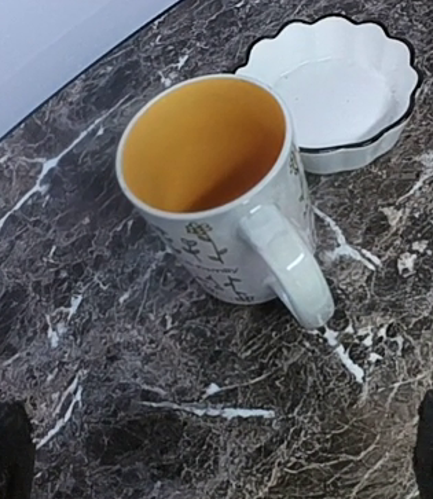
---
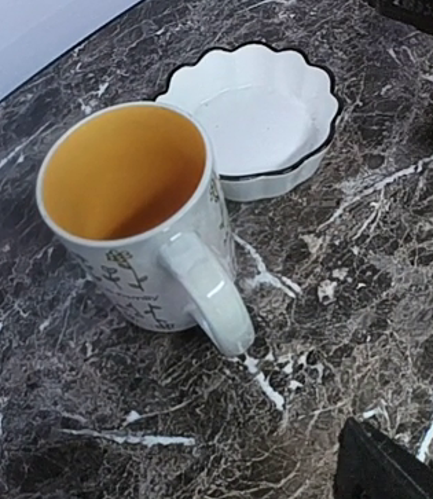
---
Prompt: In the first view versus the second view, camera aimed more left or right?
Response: left

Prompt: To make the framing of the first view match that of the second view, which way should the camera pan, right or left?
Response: right

